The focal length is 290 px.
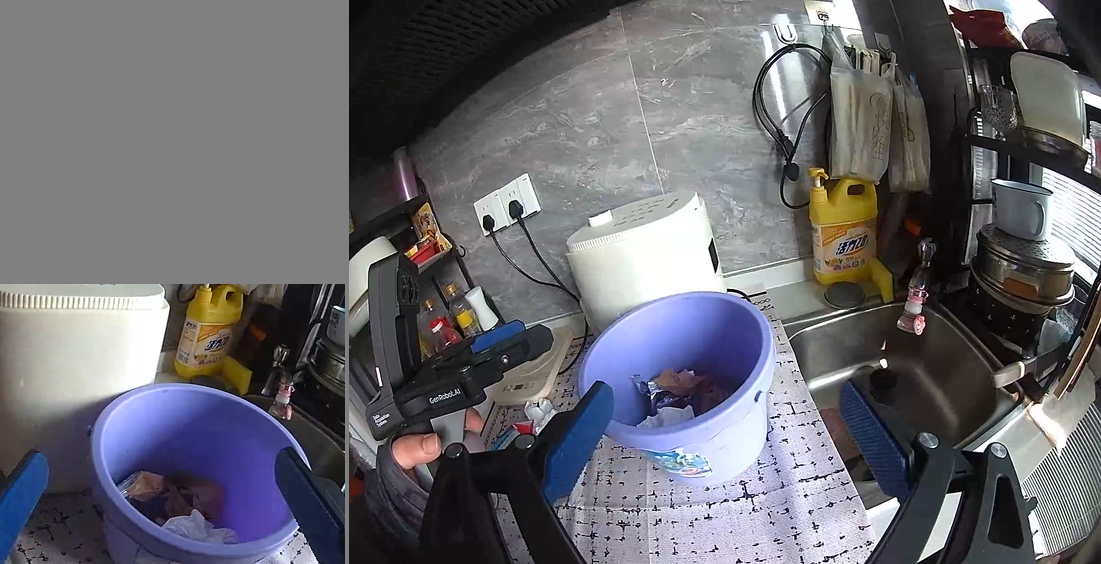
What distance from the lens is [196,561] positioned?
16.7 cm

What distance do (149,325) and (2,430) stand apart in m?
0.188

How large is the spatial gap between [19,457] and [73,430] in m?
0.078

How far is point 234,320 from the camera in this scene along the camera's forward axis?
59.8cm

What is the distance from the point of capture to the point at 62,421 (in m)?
0.264

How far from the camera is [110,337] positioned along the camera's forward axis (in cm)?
23.4

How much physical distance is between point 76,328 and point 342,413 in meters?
0.624

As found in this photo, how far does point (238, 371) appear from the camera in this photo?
63.8cm

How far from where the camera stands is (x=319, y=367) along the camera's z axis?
0.614m

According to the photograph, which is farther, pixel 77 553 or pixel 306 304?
pixel 306 304

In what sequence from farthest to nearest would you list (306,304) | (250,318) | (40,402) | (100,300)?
(250,318), (306,304), (40,402), (100,300)

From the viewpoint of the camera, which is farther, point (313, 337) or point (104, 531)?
point (313, 337)

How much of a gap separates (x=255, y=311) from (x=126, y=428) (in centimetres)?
57.2

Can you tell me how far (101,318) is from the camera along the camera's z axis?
21.7cm

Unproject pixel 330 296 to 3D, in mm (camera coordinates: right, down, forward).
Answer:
(425, -314, 615)

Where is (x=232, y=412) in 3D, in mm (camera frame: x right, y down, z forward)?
(66, -12, 312)

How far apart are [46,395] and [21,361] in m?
0.039

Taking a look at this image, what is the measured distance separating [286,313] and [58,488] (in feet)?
2.150

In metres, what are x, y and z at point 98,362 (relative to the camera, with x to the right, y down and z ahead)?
(-0.066, -0.054, 0.243)

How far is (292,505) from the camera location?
10.0 cm

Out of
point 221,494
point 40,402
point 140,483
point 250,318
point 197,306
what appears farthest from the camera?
point 250,318

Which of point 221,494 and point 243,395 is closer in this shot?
point 221,494

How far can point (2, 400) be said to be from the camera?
23.7 centimetres
